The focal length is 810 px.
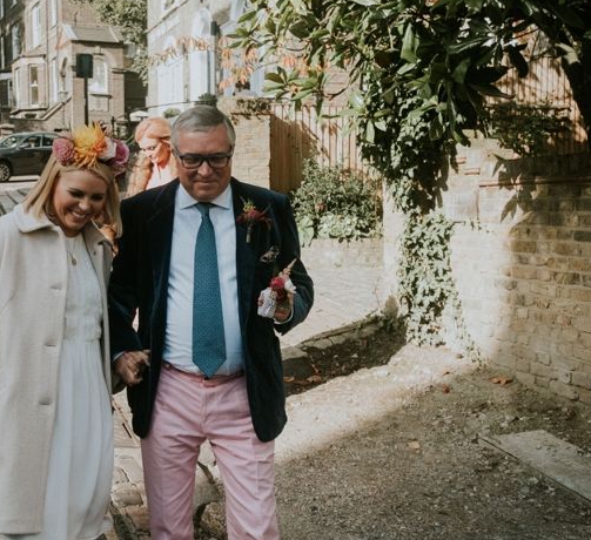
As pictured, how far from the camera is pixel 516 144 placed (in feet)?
21.7

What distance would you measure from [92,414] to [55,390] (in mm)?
200

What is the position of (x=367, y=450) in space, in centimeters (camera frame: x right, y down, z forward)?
(51, 130, 586)

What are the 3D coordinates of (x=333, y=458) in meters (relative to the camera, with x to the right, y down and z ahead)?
(0.26, 1.33, 5.72)

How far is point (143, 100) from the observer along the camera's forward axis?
3764 cm

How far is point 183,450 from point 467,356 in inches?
186

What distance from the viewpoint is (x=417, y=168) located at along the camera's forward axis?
793 cm

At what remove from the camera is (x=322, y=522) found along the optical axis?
15.3 ft

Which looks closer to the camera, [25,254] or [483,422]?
[25,254]

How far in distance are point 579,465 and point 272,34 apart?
3.78 meters

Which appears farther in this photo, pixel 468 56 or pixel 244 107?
pixel 244 107

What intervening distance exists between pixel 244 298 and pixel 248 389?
34 cm

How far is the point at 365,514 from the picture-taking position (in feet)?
15.6

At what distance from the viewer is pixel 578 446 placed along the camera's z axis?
5635mm

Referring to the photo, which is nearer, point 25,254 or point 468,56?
point 25,254

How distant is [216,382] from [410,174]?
17.3 feet

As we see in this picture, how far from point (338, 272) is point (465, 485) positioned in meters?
7.25

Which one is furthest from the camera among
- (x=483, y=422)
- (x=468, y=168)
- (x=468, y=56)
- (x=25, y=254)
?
(x=468, y=168)

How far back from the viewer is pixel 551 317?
6366mm

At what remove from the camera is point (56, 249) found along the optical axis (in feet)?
9.61

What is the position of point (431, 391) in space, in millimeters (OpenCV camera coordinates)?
(1154, 1033, 6957)

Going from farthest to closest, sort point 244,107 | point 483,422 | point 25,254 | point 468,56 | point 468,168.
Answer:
point 244,107, point 468,168, point 483,422, point 468,56, point 25,254

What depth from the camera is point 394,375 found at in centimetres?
754
